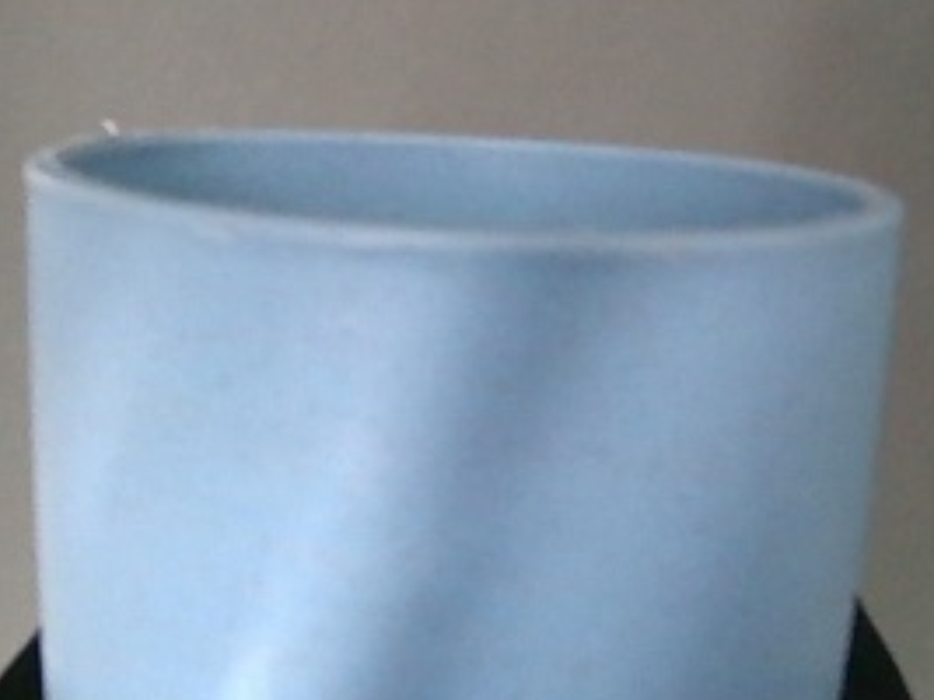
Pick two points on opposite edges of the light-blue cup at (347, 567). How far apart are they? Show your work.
Physical size ≈ 6.8 cm
Edge pixels: (40, 567), (858, 567)
Size in pixels = 858 - 40 = 818 px
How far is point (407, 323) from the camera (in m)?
0.089
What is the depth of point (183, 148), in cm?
16.2
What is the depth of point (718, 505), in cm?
9.6
